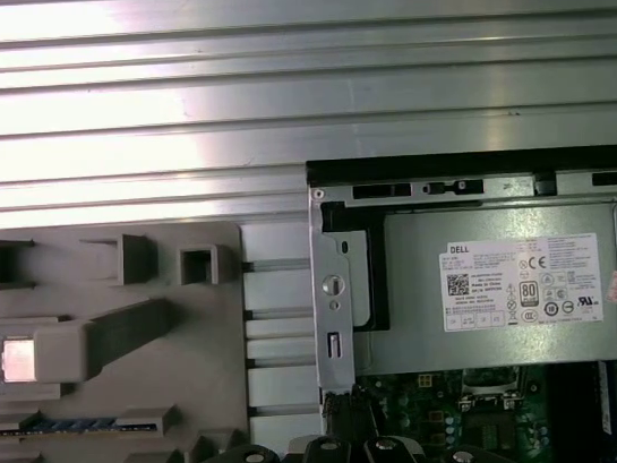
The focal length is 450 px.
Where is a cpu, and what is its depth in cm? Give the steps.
Pixel: (19, 363)
Opposite edges: (19, 339), (19, 382)
Span in pixels = 382 - 339 = 43 px
True span ≈ 3.4 cm
Distance = focal length × true span / span in pixels = 450 × 3.4 / 43 = 35.6 cm
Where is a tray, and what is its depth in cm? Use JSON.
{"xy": [205, 344], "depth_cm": 36.5}
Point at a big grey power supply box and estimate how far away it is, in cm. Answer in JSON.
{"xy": [491, 288], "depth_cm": 21.4}
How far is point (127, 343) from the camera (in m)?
0.290
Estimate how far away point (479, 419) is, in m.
0.349
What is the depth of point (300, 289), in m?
0.371
